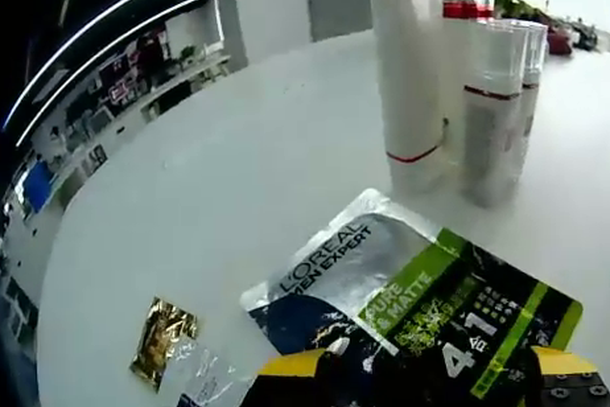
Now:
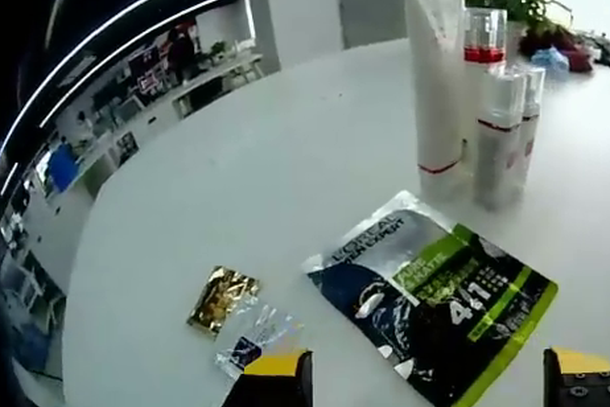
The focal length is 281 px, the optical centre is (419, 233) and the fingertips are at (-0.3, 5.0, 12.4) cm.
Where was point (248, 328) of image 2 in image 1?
[189, 381]
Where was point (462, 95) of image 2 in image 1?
[442, 62]
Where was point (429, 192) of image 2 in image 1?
[402, 186]
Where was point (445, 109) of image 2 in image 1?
[421, 76]
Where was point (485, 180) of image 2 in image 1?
[476, 167]
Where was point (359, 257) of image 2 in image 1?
[313, 284]
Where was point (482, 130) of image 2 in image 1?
[471, 100]
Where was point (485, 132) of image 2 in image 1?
[475, 103]
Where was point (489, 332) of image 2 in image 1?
[499, 382]
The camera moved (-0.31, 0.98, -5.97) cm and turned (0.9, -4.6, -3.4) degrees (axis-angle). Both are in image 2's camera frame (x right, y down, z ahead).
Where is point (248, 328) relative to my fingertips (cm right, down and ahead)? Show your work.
Same point in image 1: (189, 381)
Lens distortion: too large to triangulate
Estimated depth ≈ 17.3 cm
Right of the camera ≈ -12.9 cm
Down from the camera ≈ 7.2 cm
Offset = (right, down, depth) - fingertips = (-12.9, 7.2, 17.3) - (-0.3, 5.0, 12.4) = (-12.6, 2.2, 4.9) cm
Between the fingers? no
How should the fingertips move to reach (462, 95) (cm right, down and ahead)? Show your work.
Same point in image 1: (442, 62)
Lens distortion: too large to triangulate
Estimated depth ≈ 20.0 cm
Right of the camera ≈ 3.4 cm
Down from the camera ≈ -10.8 cm
Offset = (right, down, depth) - fingertips = (3.4, -10.8, 20.0) - (-0.3, 5.0, 12.4) = (3.7, -15.8, 7.6) cm
Between the fingers? no
